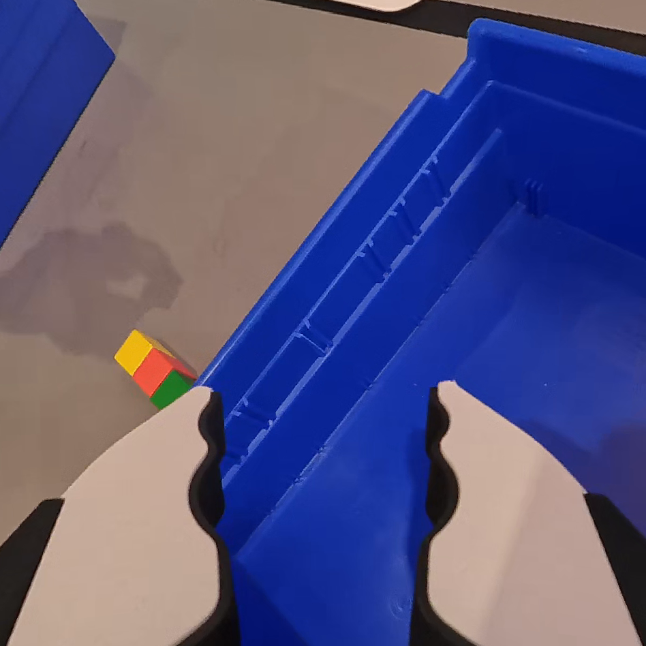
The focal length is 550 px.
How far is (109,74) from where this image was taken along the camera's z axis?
575mm

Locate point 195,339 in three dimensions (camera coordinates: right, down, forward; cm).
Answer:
(-9.0, 1.7, 39.2)

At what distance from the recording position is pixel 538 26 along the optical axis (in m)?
0.369

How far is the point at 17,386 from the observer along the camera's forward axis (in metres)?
0.459

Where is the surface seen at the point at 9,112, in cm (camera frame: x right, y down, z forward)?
(-27.1, -17.3, 51.9)

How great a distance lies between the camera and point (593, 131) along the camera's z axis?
0.791 ft

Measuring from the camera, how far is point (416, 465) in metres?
0.280

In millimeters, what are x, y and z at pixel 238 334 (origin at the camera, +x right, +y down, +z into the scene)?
(-37, 8, 240)

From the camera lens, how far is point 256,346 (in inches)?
9.69

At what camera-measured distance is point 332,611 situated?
265 mm

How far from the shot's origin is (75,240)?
0.499 metres

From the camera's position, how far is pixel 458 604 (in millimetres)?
68
